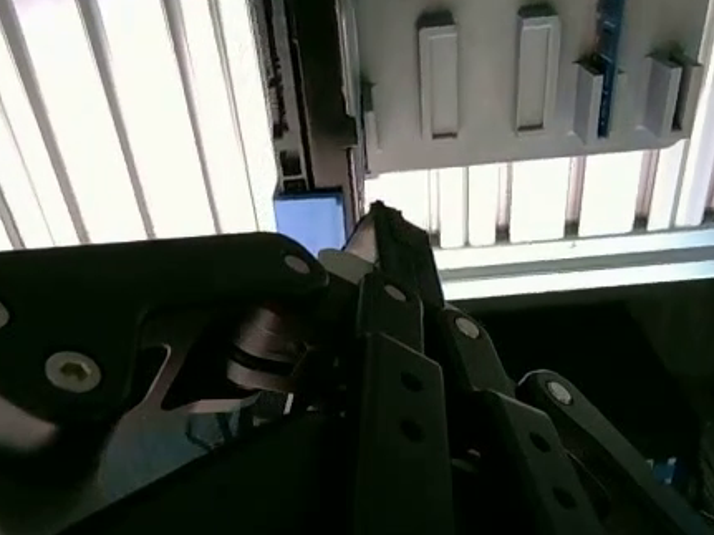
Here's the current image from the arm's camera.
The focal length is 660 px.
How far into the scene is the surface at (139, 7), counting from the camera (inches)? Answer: 12.3 in
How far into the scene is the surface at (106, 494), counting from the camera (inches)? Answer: 3.0 in
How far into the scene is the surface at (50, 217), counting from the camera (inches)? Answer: 14.5 in
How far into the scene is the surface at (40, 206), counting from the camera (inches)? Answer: 14.4 in
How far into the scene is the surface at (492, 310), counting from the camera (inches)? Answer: 55.6 in
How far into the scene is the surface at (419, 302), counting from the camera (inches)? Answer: 4.8 in
